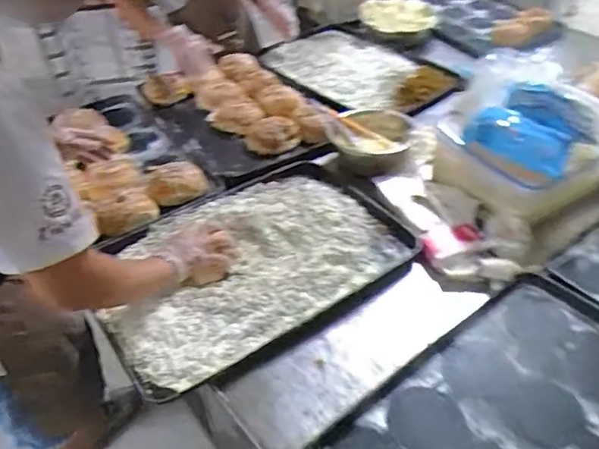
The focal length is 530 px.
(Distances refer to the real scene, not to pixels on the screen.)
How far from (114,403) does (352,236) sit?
3.036ft

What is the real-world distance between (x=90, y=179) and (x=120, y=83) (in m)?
1.606

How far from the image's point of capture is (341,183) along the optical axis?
1182 millimetres

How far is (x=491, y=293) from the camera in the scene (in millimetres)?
957

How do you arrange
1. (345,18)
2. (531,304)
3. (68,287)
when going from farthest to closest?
(345,18)
(531,304)
(68,287)

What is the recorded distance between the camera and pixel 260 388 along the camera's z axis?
832 millimetres

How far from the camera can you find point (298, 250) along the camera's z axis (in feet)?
3.368

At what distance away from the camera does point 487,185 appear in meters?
1.077

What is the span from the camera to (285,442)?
757mm

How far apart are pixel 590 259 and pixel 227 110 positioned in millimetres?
910

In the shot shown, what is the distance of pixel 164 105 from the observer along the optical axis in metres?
1.462

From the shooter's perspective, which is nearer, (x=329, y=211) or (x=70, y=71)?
(x=329, y=211)

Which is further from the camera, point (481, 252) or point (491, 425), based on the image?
point (481, 252)

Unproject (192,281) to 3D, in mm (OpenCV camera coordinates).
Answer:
(-193, 103, 944)

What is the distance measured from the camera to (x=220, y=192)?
114.8 cm

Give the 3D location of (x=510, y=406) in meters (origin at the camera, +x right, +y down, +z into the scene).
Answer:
(0.319, 0.274, 0.793)

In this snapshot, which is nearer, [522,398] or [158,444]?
[522,398]

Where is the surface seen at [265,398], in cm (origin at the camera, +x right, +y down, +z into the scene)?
(-5.4, 27.0, 81.6)

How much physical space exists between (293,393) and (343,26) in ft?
4.511

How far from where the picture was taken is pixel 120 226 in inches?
41.82

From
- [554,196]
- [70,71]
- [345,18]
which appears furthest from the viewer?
[70,71]

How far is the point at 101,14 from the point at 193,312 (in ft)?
6.126

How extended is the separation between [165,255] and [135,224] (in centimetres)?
17.5
